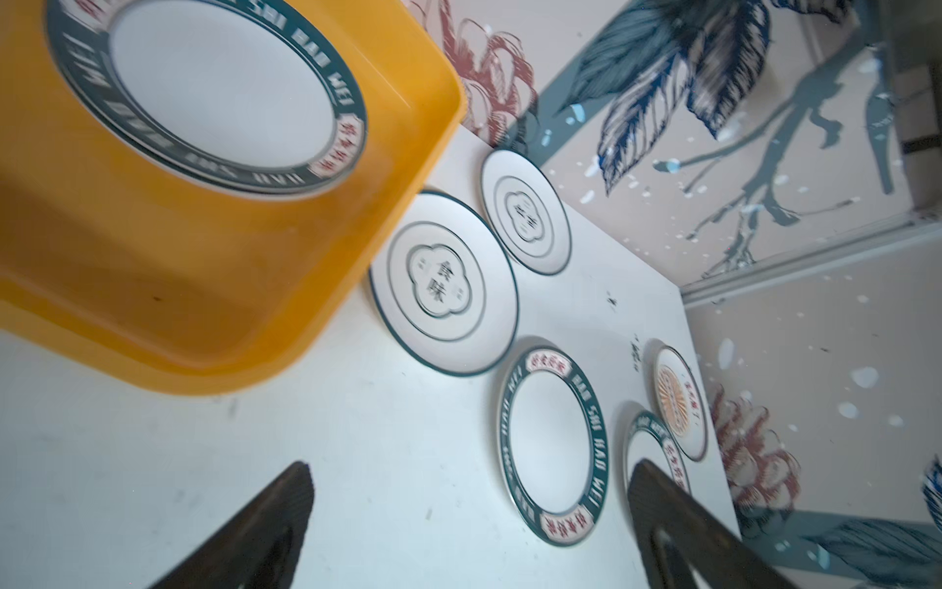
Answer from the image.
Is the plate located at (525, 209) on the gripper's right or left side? right
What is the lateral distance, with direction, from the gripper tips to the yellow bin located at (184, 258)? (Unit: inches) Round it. left by 7in
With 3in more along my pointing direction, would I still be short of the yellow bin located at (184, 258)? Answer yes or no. yes
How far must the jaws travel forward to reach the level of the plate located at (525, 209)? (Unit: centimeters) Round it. 40cm
